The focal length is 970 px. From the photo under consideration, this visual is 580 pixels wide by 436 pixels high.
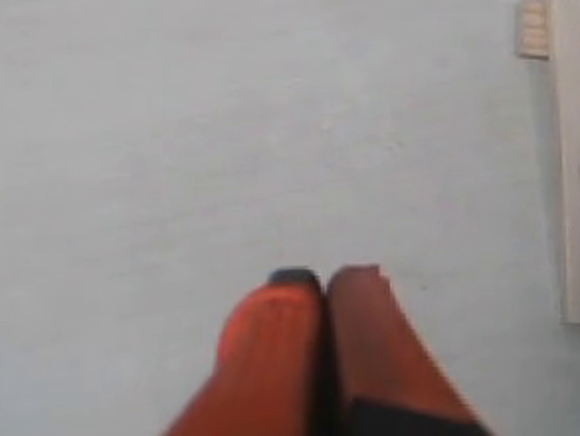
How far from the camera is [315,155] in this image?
0.994ft

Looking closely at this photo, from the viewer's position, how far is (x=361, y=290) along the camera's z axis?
111mm

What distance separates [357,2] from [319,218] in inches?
2.84

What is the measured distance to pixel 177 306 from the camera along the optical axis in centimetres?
29.1

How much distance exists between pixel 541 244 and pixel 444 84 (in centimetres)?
5.9

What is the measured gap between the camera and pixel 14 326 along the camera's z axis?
28.3cm

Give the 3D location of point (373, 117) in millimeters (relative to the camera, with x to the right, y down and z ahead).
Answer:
(26, -32, 308)

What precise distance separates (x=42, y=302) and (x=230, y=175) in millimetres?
64

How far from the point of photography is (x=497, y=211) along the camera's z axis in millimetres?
310

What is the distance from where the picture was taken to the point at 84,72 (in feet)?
0.97

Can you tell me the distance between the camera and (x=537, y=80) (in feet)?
1.04

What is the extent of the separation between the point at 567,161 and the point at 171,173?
12.7 centimetres

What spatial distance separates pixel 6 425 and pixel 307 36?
14.2 centimetres

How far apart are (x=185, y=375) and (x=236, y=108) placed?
8.0 centimetres

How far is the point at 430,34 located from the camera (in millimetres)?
314

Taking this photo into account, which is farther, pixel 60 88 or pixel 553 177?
pixel 553 177

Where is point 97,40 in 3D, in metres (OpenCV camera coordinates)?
(-0.059, -0.054, 0.296)

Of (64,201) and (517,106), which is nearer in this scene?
(64,201)

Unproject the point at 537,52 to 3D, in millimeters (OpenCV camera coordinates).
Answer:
(82, -54, 316)

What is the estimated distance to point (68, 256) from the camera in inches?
11.32

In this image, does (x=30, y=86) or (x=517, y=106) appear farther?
(x=517, y=106)
